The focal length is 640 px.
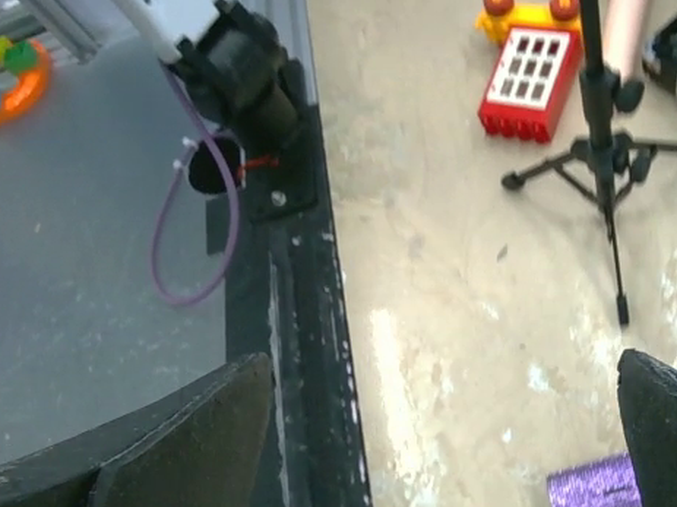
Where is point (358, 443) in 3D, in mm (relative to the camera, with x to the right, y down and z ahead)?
(16, 145, 482)

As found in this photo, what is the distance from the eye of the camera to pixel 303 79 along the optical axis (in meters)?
0.70

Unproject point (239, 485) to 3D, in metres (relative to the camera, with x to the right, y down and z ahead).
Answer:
(-0.019, 0.047, 0.129)

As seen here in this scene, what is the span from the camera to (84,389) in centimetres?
61.5

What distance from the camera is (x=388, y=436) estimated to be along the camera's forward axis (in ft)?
1.56

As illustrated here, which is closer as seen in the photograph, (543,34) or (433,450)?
(433,450)

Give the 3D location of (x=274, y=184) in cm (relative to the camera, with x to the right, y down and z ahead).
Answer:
(-5.9, -6.6, 63.9)

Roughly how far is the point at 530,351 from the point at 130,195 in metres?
0.46

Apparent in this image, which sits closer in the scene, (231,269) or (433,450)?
(433,450)

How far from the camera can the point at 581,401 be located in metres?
0.43

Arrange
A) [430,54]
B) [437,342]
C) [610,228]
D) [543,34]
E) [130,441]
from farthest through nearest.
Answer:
[430,54] → [543,34] → [437,342] → [610,228] → [130,441]

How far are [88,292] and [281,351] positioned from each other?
0.782 feet

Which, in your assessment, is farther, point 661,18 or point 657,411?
point 661,18

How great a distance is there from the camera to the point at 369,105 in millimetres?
654

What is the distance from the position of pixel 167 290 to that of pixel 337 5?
0.38 metres

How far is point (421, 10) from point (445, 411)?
441 millimetres

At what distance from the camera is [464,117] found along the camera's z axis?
0.60m

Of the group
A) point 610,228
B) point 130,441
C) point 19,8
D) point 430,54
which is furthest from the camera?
point 19,8

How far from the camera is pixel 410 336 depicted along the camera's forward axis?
51.0 centimetres

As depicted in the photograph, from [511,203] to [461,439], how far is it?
203 mm

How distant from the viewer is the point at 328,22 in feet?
2.44

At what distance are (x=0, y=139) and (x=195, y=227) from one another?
365mm

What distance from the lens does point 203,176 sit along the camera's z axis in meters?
0.69
